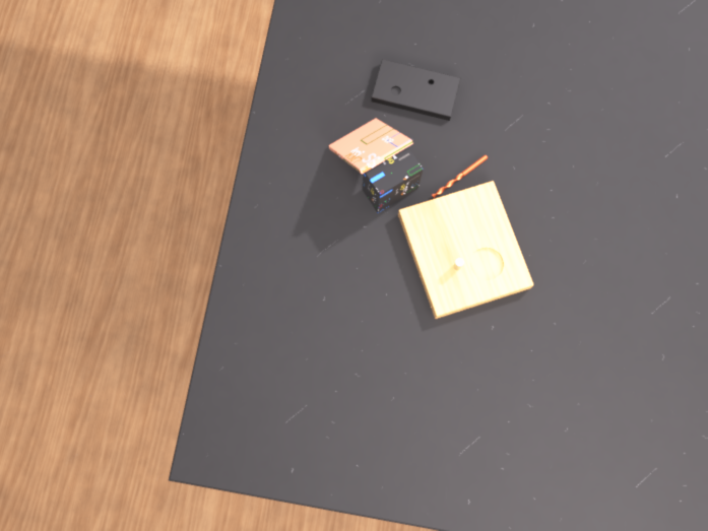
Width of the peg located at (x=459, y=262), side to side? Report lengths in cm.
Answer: 0.8
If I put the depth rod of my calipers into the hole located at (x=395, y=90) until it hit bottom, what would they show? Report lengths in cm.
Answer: 0.3
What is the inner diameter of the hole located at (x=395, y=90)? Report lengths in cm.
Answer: 1.2
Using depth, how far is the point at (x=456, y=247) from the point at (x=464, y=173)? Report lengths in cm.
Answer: 9.1
